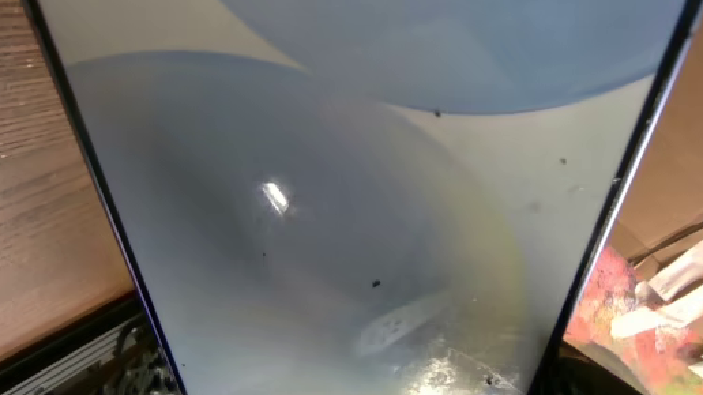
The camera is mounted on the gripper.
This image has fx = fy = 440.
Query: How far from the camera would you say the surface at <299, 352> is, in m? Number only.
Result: 0.082
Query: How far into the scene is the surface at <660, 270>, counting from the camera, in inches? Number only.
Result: 33.3
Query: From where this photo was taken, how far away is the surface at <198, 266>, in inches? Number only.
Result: 2.8
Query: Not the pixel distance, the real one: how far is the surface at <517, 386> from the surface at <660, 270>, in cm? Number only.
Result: 96.0
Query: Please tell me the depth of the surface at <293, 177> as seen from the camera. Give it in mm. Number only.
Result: 62
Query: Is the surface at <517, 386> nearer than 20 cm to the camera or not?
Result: yes
